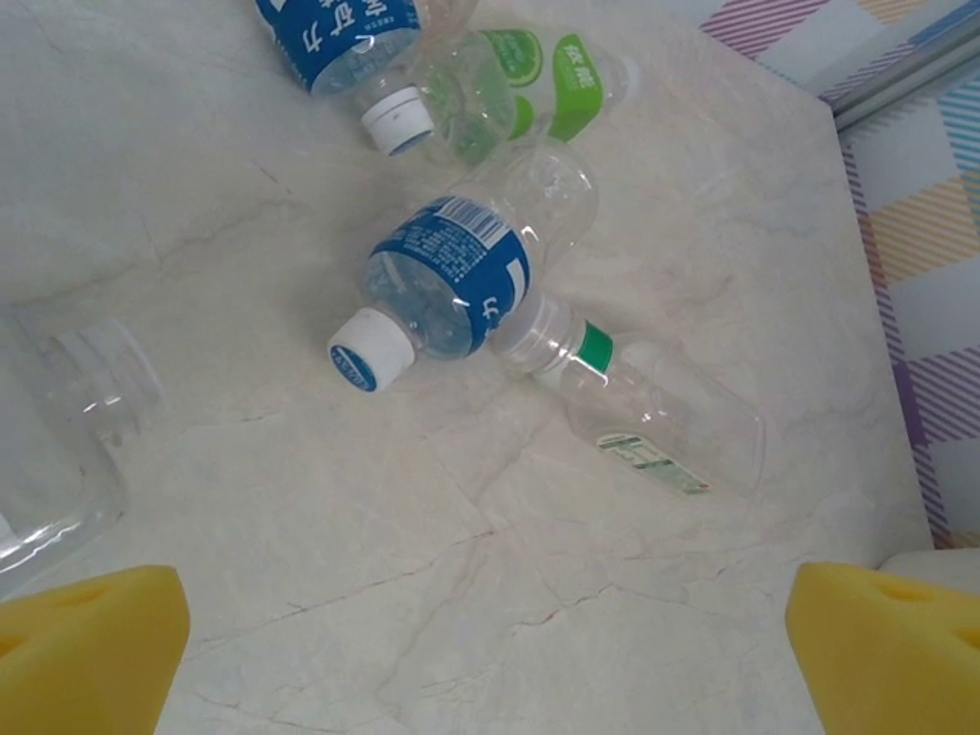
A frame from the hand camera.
To reach the green-label bottle located at <536, 77>, the hand has to go right.
Taken left-right from the claw, the blue-label bottle located at <452, 276> is located 1.2 cm to the left.
Seen from the hand camera, aiming at the green-label bottle located at <536, 77> calls for a shift up.
For the fingertips to be even with the green-label bottle located at <536, 77>, the arm must advance 27.8 cm.
The remaining forward travel before the fingers are even with the blue-label bottle located at <452, 276> is 16.7 cm.
